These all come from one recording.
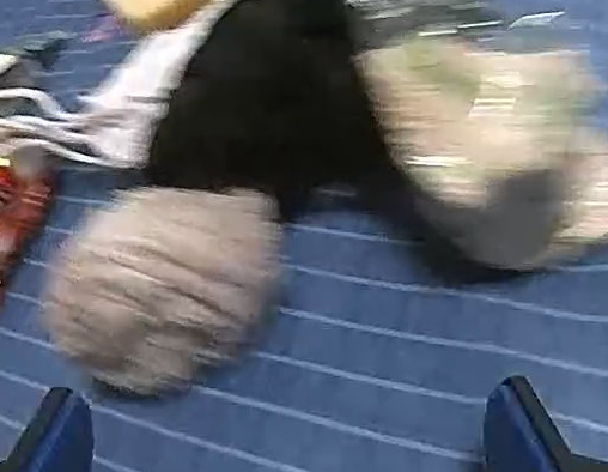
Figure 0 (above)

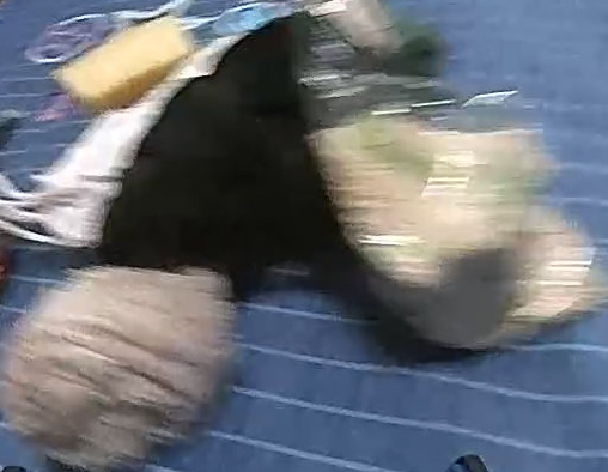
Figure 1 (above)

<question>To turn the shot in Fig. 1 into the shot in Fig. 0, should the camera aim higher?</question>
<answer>no</answer>
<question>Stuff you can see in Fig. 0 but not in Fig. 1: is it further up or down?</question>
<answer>down</answer>
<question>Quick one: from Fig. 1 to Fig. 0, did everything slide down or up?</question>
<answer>up</answer>
